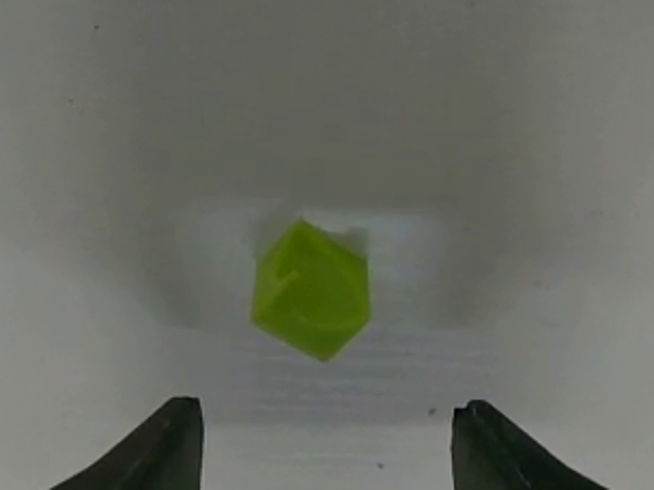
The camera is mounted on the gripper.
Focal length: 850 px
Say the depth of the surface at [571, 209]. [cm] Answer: about 14.5 cm
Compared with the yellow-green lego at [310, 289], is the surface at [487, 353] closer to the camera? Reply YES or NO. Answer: NO
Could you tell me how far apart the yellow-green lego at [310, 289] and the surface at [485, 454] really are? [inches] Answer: about 1.6 in
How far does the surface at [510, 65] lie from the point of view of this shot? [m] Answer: about 0.130 m
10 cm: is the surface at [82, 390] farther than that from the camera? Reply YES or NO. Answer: YES
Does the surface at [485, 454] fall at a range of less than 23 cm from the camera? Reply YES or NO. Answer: YES
